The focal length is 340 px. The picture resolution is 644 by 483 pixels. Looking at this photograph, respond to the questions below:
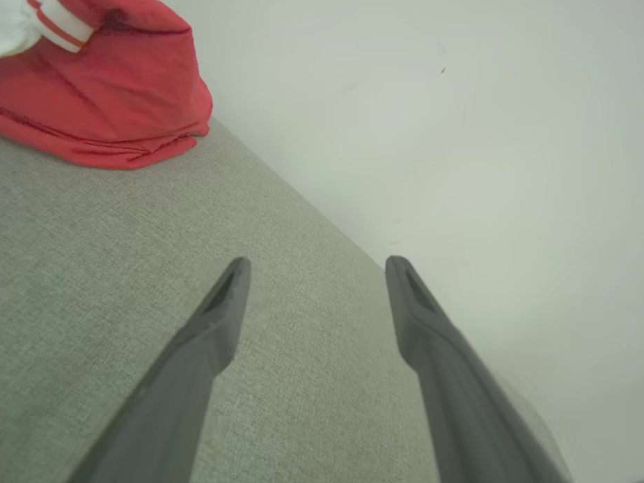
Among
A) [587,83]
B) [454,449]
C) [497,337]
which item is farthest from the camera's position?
[497,337]

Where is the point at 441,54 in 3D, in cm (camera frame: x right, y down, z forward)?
(17.7, -27.8, 51.4)

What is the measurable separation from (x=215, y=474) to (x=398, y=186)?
53.2 cm

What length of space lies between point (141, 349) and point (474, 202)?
592 millimetres

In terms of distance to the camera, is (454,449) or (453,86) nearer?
(454,449)

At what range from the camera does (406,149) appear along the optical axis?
582 mm

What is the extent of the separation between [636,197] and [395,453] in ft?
2.133

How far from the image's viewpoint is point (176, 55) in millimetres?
211

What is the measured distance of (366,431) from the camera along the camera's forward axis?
25.8cm

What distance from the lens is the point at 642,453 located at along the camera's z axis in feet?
3.118

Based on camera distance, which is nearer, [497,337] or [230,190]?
[230,190]

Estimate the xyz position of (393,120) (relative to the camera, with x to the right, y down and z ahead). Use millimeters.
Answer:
(115, -197, 560)

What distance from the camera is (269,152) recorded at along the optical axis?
59.4cm

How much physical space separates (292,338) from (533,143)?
1.765ft

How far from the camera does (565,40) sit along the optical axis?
49.5 cm

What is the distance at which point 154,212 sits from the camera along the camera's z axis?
0.243 meters

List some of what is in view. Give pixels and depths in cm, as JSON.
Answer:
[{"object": "garment", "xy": [98, 98], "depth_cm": 20.8}]

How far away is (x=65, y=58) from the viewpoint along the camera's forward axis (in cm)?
19.1
